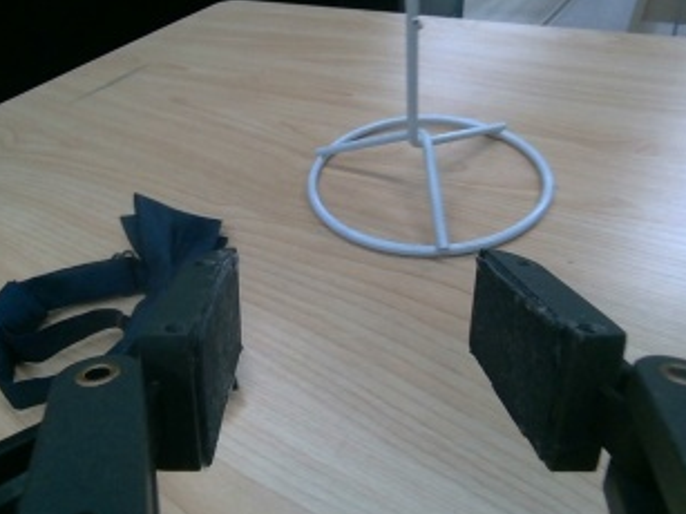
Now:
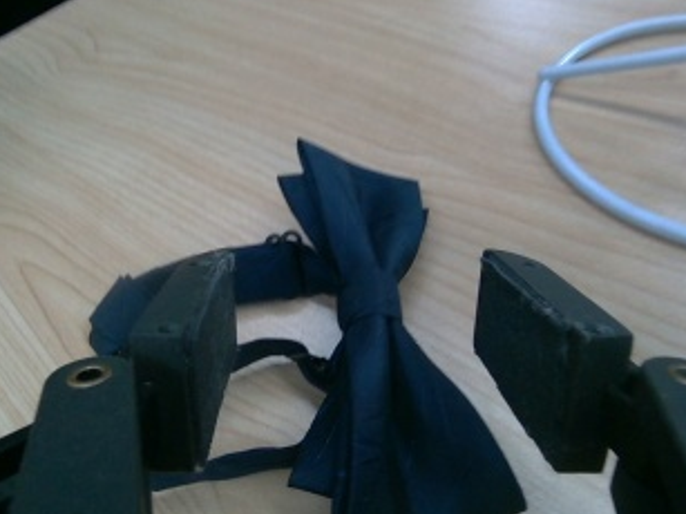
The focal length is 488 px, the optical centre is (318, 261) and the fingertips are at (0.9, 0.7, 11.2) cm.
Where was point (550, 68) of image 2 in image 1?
[323, 148]
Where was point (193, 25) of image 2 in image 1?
[93, 123]
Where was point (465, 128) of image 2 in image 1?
[265, 188]
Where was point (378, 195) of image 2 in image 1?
[186, 227]
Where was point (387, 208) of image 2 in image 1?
[192, 235]
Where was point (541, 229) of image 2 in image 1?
[296, 245]
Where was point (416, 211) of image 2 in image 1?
[212, 237]
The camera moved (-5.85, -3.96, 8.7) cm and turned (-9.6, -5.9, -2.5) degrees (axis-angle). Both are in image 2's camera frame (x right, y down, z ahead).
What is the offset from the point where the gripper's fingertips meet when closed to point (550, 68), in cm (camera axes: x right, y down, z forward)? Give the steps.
Match in image 1: (323, 148)
Lens distortion: small
Corrected for the turn = (323, 148) rotated by (9.6, 5.9, 2.5) degrees = (382, 58)
Parallax in x = 382 - 550 = -168 px
Pixels from centre = 382 - 318 = 64 px
Depth = (focal length * move right - pixels from centre * move ahead) / parallax = (488 * (-5.85) - 64 * 8.7) / (-168) = (-2854.8 - 556.8) / (-168) = -3411.6 / (-168) = 20.3 cm
Right of the camera: about 9.8 cm
Down from the camera: about -8.1 cm
Offset = (right, down, depth) - fingertips = (9.8, -8.1, 20.3) - (0.9, 0.7, 11.2) = (8.9, -8.8, 9.1) cm
Would closing now pinch that exact spot? no
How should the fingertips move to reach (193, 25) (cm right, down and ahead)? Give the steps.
Match in image 1: (93, 123)
Lens distortion: small
Corrected for the turn = (93, 123) rotated by (9.6, 5.9, 2.5) degrees = (147, 28)
Parallax in x = 147 - 193 = -46 px
Pixels from centre = 147 - 318 = -171 px
Depth = (focal length * move right - pixels from centre * move ahead) / parallax = (488 * (-5.85) - (-171) * 8.7) / (-46) = (-2854.8 - (-1487.7)) / (-46) = -1367.1 / (-46) = 29.7 cm
Right of the camera = (x - centre x) * depth / focal length = (193 - 318) * 29.7 / 488 = -7.6 cm
Down from the camera = (y - centre y) * depth / focal length = (25 - 261) * 29.7 / 488 = -14.4 cm
Offset = (right, down, depth) - fingertips = (-7.6, -14.4, 29.7) - (0.9, 0.7, 11.2) = (-8.5, -15.1, 18.5) cm
Would closing now pinch that exact spot? no
